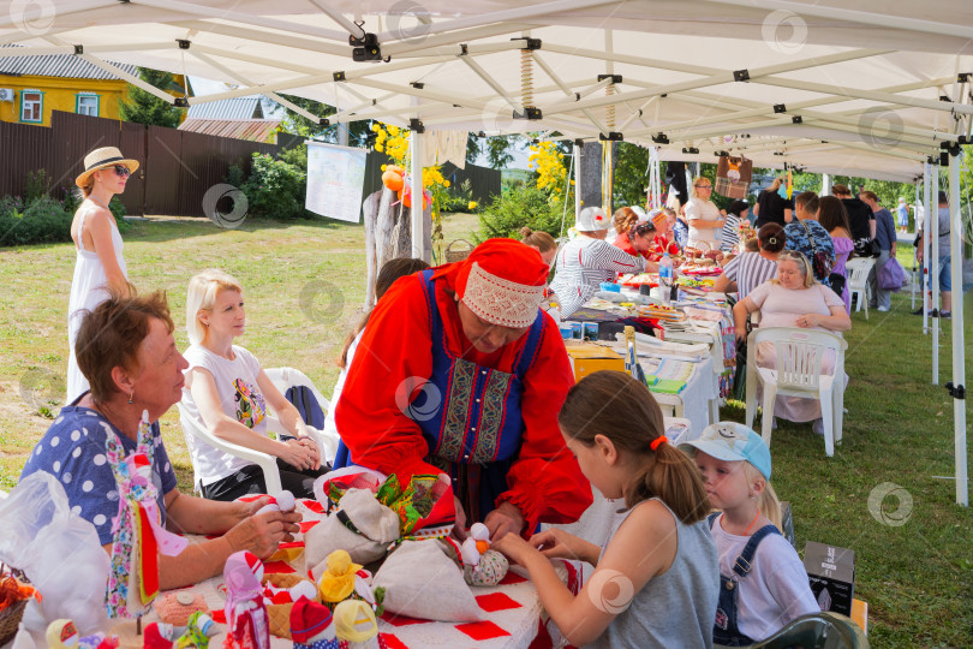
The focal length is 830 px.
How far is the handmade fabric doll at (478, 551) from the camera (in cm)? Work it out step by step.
Opposite edges: (481, 523), (481, 586)
Physical span ≈ 15.1 cm
Apparent span = 586 - 523 = 63 px
Depth = focal length · physical span / apparent span = 830 · 15.1 / 63 = 198.9 cm
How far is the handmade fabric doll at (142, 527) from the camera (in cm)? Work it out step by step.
Opposite edges: (144, 410), (143, 614)
Physical span ≈ 38.9 cm
Apparent span = √((144 - 143)² + (614 - 410)²) = 204 px
Depth = focal length · physical span / apparent span = 830 · 38.9 / 204 = 158.3 cm
